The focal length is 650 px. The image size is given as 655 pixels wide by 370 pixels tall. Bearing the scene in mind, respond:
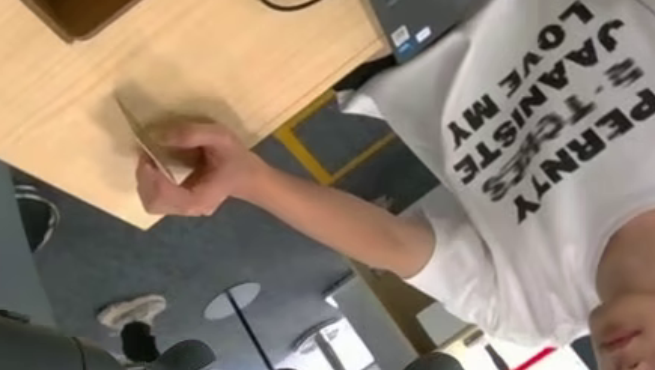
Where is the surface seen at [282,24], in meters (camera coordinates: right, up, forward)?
(-0.040, 0.139, 0.572)

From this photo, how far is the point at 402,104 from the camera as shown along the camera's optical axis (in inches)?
38.36

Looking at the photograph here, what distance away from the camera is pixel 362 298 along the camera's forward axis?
349.7 centimetres

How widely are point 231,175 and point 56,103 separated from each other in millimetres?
164

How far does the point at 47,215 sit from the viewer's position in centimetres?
174.7

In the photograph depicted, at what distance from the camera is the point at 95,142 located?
0.543 metres

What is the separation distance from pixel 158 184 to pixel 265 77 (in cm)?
14.6

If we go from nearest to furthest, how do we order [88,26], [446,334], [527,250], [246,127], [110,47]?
[88,26], [110,47], [246,127], [527,250], [446,334]

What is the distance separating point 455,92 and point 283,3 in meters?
0.409

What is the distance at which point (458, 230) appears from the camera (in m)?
0.869

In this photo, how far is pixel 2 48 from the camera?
1.401 feet

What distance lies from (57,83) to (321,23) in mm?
242

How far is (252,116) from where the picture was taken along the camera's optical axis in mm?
645

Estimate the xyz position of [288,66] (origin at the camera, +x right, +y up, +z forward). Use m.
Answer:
(-0.038, 0.111, 0.620)

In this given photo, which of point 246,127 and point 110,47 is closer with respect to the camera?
point 110,47

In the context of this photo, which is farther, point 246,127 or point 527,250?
point 527,250

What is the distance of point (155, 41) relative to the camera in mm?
502

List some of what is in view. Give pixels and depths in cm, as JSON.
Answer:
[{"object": "thin tan card", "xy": [151, 143], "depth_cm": 57.7}]
